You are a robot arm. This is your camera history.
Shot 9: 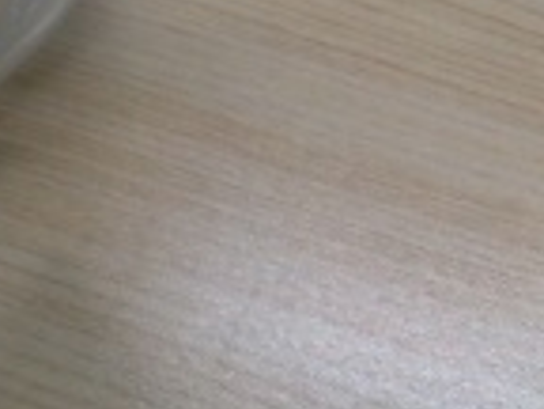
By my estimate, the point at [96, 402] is 98 mm from the camera.
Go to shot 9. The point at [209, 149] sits 116 mm from the camera.
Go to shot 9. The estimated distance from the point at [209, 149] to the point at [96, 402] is 38 mm.
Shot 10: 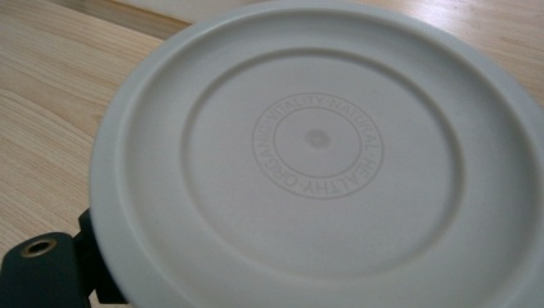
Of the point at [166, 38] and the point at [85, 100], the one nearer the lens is the point at [85, 100].
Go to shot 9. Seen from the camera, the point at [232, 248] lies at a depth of 108 mm.
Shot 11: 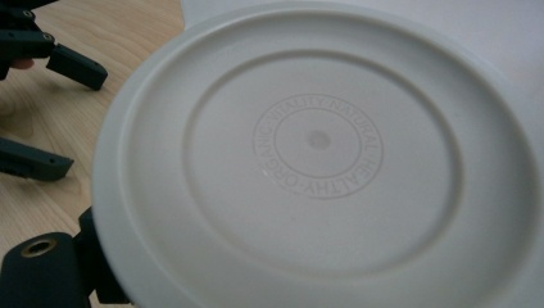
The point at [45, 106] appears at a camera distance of 240 mm.
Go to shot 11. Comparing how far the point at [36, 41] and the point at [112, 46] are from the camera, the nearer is the point at [36, 41].
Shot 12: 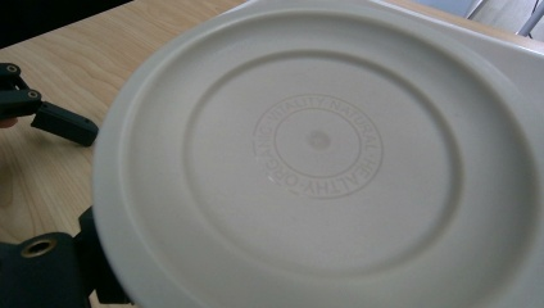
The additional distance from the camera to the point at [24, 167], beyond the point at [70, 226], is 30 mm.
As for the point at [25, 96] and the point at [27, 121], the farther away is the point at [27, 121].
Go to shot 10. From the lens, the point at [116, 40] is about 238 mm away.
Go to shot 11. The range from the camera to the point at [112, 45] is 298 mm.
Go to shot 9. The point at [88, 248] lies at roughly 108 mm from the camera.
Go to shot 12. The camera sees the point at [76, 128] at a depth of 213 mm.
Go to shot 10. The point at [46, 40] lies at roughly 238 mm from the camera.
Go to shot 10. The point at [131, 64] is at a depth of 220 mm.
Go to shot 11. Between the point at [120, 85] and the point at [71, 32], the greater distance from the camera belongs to the point at [71, 32].
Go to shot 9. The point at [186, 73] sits 122 mm from the camera.
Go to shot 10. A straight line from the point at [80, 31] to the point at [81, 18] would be 22 mm long.
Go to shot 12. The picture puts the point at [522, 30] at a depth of 1425 mm.
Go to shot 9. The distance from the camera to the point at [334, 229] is 109 mm.
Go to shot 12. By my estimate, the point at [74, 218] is 190 mm from the camera.
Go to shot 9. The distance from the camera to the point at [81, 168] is 114 mm.
